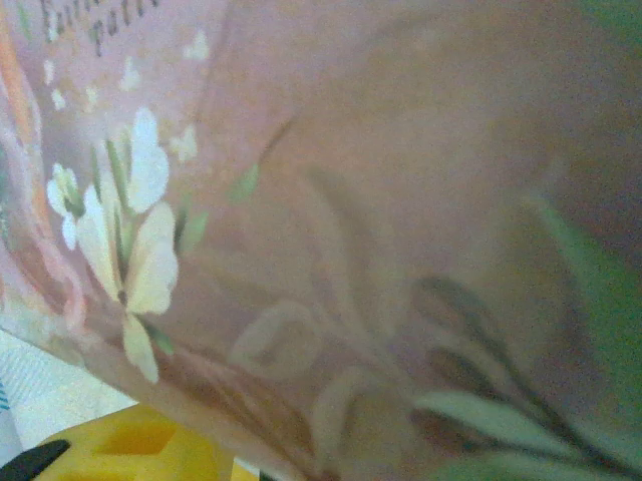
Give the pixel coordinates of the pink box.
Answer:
[401,199]

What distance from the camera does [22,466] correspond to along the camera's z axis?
0.184 feet
